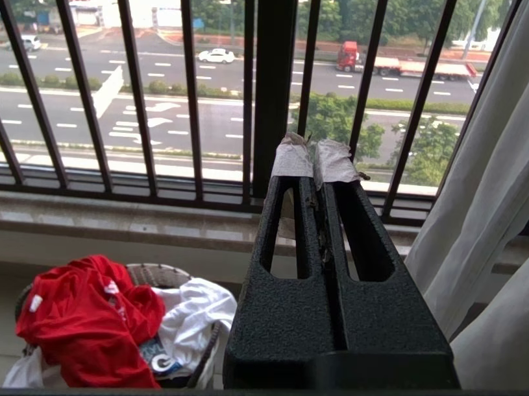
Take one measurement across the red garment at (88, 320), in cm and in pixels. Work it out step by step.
Physical span ≈ 26.9 cm
Endpoints: (18, 319), (160, 322)
Span in the image = √((160 - 18)² + (322 - 319)²) = 142 px
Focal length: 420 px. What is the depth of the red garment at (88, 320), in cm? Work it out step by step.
Depth = focal length · physical span / span in the image = 420 · 26.9 / 142 = 79.6 cm
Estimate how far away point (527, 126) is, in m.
0.421
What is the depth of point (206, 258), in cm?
118.8
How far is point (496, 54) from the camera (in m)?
0.868
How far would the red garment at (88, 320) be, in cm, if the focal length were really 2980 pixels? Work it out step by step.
Depth = focal length · physical span / span in the image = 2980 · 26.9 / 142 = 564.5 cm
